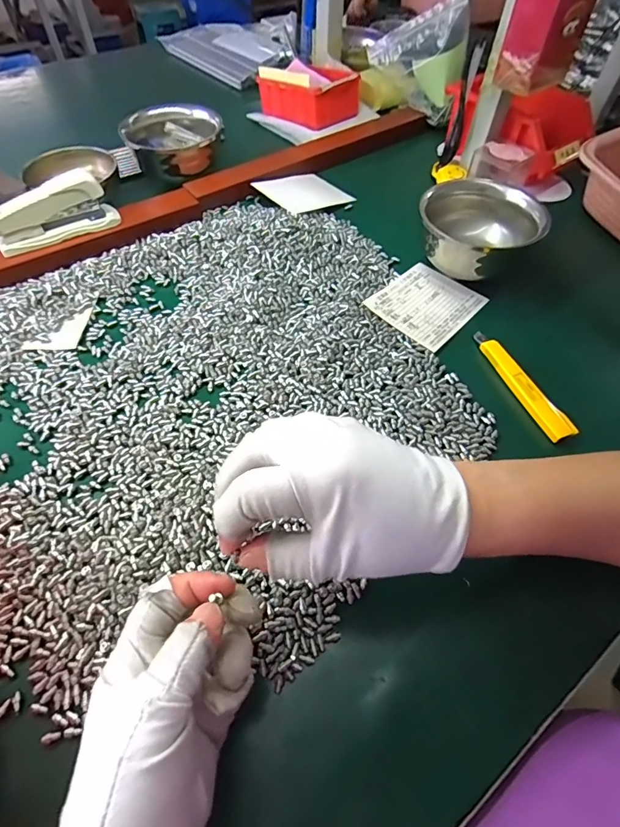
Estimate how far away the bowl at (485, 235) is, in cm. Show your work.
Edge pixels: (422, 222), (551, 222)
Real span across the line of sight ≈ 14.1 cm
Span in the image = 551 - 422 = 129 px
Focal length ≈ 420 px
Depth = focal length * real span / span in the image = 420 * 14.1 / 129 = 45.9 cm
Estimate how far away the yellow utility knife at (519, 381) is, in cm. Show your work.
Edge pixels: (478, 332), (566, 438)
Real span across the line of sight ≈ 12.4 cm
Span in the image = sqrt((566 - 478)^2 + (438 - 332)^2) = 138 px
Depth = focal length * real span / span in the image = 420 * 12.4 / 138 = 37.7 cm
